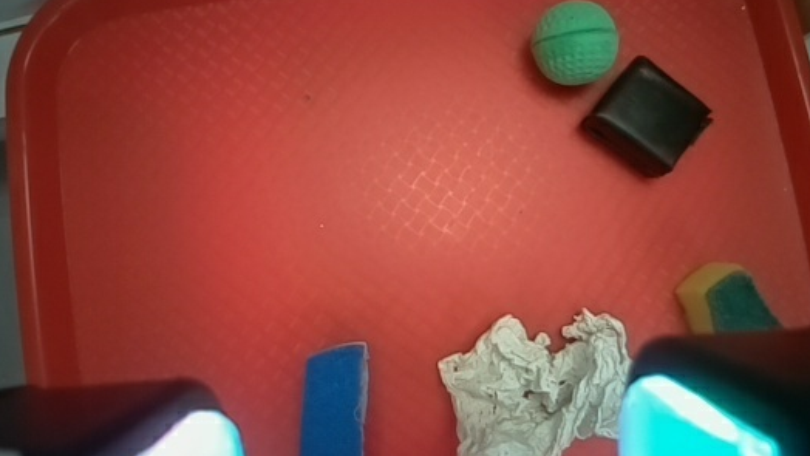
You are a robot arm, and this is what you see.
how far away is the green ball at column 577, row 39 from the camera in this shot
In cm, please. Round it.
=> 25 centimeters
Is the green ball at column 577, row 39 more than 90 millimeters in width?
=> Nope
